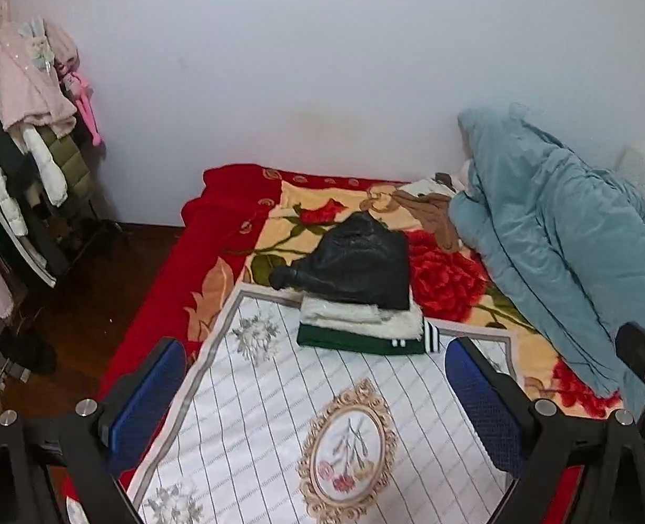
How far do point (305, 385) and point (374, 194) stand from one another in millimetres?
800

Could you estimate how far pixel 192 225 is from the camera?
41.90 inches

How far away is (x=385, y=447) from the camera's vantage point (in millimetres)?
570

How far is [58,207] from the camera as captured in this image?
107.1 centimetres

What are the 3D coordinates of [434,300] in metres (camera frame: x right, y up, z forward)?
(0.311, -0.109, 0.861)

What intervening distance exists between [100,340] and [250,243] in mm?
873

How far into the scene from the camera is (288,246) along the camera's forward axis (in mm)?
1015

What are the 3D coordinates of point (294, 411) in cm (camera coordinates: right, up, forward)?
(-5.8, -31.9, 63.3)

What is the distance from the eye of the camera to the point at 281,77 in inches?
42.09

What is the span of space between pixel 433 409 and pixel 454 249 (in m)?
0.55

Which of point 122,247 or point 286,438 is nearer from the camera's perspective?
point 286,438

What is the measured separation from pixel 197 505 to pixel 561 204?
1.14 m

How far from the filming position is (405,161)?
122.9cm

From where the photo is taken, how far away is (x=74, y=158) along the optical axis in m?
1.07

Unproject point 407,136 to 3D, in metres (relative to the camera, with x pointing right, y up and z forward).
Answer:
(0.334, 0.483, 1.152)

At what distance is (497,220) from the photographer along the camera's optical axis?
2.890ft

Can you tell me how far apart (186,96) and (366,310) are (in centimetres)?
115.1

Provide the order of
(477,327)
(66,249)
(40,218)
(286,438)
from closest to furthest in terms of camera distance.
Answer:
(286,438), (477,327), (40,218), (66,249)

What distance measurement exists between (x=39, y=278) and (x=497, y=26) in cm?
213.0

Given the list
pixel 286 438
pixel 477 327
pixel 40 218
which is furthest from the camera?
pixel 40 218

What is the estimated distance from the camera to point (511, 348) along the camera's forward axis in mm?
734

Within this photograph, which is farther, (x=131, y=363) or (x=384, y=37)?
(x=384, y=37)

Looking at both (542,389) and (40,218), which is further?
(40,218)
